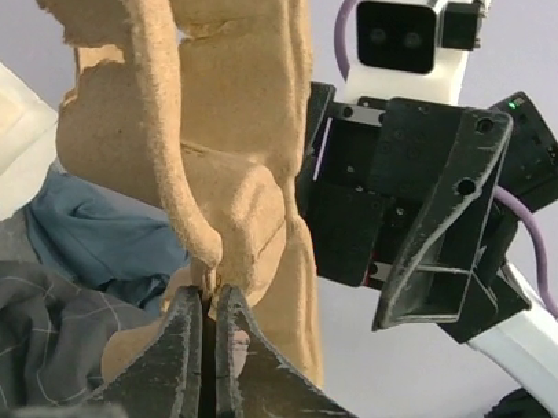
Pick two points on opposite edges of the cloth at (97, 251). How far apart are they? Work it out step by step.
Real size ≈ 11.3 cm
Edges: (81, 284), (119, 209)
Size in the image = sqrt((119 - 81)^2 + (284 - 209)^2) = 84 px
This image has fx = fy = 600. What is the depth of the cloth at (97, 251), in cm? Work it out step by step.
Distance = focal length * real size / size in the image = 600 * 11.3 / 84 = 80.7 cm
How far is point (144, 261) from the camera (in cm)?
74.5
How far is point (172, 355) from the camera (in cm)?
9.6
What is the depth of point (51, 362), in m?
0.571
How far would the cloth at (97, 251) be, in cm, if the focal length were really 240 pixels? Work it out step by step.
Distance = focal length * real size / size in the image = 240 * 11.3 / 84 = 32.3 cm
